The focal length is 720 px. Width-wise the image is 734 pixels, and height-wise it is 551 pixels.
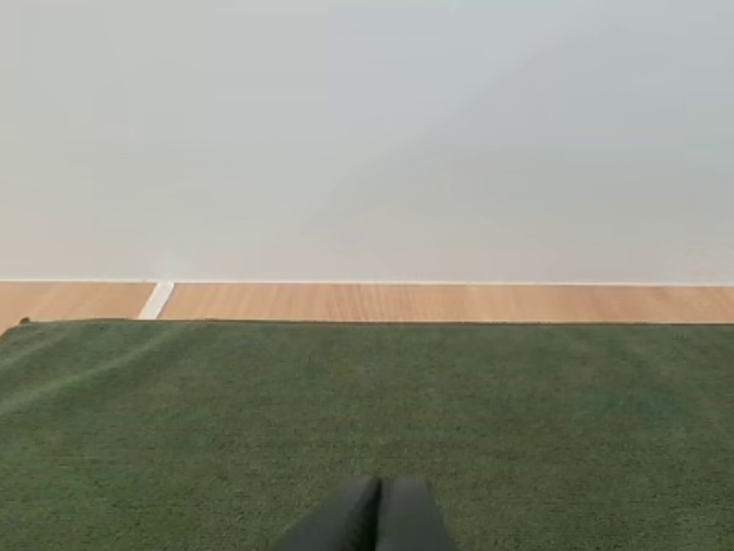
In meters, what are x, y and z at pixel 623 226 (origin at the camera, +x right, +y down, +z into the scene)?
(0.173, -0.033, 0.471)

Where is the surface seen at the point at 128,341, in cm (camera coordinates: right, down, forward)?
(-13.5, 3.8, 43.0)

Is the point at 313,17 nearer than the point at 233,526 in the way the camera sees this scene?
No

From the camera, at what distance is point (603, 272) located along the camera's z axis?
48.6 cm

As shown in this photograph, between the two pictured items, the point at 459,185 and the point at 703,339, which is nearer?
the point at 703,339

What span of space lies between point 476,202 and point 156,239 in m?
0.210

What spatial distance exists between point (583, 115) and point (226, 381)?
0.866 feet

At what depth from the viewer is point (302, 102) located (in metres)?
0.446

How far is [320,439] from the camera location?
0.348 metres

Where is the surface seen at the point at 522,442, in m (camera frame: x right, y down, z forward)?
(0.075, 0.081, 0.339)

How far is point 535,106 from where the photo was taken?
0.437 m

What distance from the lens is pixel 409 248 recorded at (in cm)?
48.6

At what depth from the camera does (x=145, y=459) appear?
0.339m

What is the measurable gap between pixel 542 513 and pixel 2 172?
383 millimetres

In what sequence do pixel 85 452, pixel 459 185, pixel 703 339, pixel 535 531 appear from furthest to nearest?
pixel 459 185 → pixel 703 339 → pixel 85 452 → pixel 535 531

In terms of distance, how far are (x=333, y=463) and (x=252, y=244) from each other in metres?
0.200

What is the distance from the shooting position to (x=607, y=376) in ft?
1.264

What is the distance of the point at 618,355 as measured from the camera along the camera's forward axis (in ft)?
1.327

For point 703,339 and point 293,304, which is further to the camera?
point 293,304

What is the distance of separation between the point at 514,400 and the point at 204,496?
16.0 cm

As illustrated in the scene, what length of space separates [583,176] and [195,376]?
266mm

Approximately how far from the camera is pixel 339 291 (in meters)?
0.488

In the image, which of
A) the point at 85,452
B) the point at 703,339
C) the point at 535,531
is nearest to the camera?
the point at 535,531
